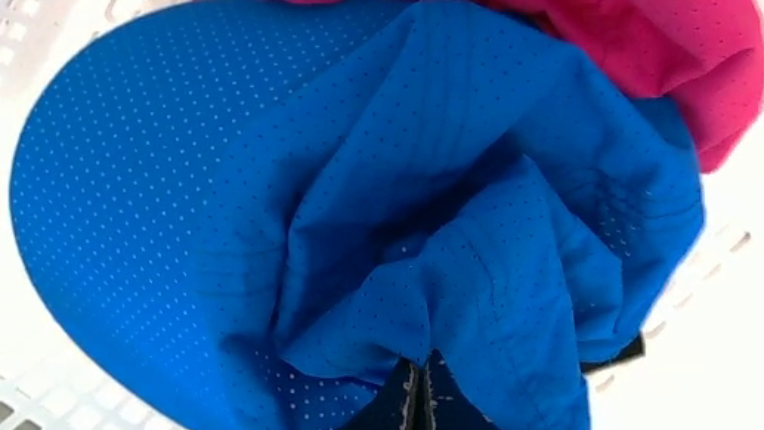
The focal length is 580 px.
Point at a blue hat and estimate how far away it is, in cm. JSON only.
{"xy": [275, 201], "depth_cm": 13.7}
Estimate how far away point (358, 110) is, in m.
0.14
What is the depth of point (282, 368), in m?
0.15
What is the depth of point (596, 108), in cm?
14.6
